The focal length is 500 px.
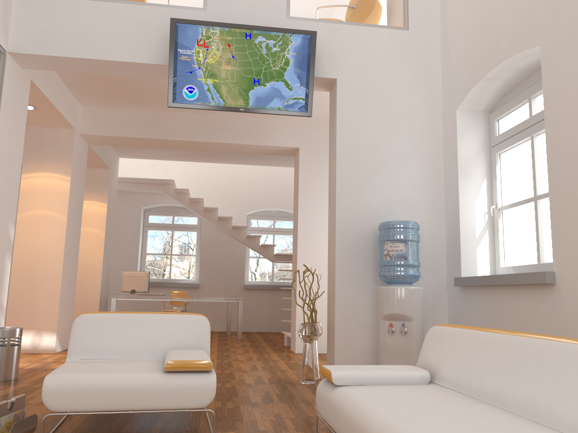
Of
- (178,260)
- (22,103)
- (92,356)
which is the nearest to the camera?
(92,356)

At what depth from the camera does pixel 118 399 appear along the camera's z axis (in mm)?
2696

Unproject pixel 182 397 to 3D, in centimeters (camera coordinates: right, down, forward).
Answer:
(-59, 100, 277)

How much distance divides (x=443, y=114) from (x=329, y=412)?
3651 mm

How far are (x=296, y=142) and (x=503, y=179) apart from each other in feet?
11.3

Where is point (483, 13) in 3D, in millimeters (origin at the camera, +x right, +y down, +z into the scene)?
(1721, -1801, 4430)

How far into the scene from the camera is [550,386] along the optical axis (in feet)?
5.96

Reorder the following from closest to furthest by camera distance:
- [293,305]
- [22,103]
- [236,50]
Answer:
[236,50], [22,103], [293,305]

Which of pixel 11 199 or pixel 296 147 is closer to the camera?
pixel 11 199

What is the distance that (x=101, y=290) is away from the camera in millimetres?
8783

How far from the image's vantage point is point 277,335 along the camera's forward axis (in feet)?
33.2

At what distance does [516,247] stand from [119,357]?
3634mm

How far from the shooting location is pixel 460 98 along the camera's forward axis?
4.80 m

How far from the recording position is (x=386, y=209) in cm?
494

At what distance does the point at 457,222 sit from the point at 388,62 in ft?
5.91

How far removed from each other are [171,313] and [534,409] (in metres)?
2.38

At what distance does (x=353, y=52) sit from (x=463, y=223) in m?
2.06

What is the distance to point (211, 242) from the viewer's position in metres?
11.0

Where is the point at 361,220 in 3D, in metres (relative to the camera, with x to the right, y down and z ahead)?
(0.71, 0.04, 4.89)

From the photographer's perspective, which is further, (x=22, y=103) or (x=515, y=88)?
(x=22, y=103)

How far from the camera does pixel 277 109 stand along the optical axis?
4877 mm

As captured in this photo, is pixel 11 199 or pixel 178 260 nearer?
pixel 11 199

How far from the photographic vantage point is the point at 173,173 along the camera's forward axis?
11.1 metres
